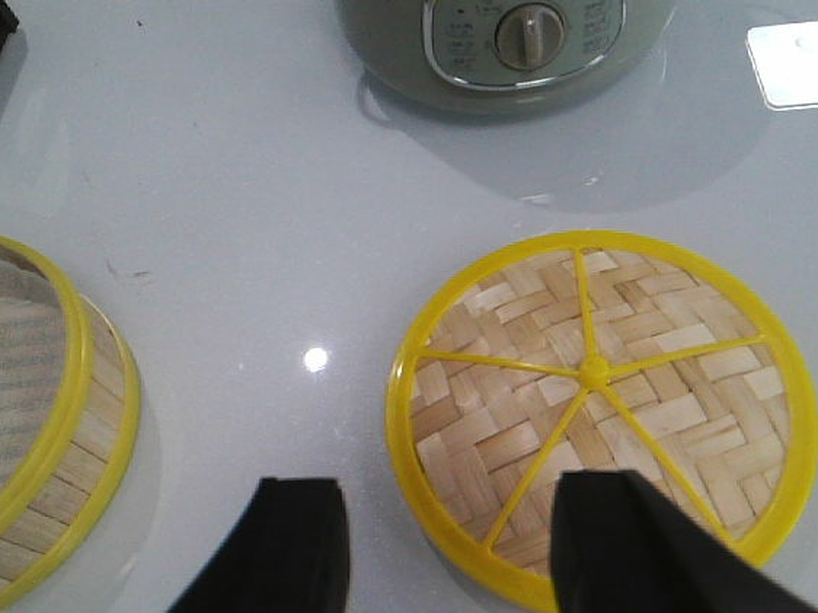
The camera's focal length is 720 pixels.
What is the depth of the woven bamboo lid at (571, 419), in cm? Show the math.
True size ≈ 21.9 cm
Endpoints: (395, 463), (802, 362)
Apparent size = √((802 − 395)² + (463 − 362)²) = 419 px
Depth = focal length × true size ÷ apparent size = 720 × 21.9 ÷ 419 = 37.6 cm
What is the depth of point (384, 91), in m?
0.543
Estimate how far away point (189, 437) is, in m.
0.417
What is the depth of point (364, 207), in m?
0.489
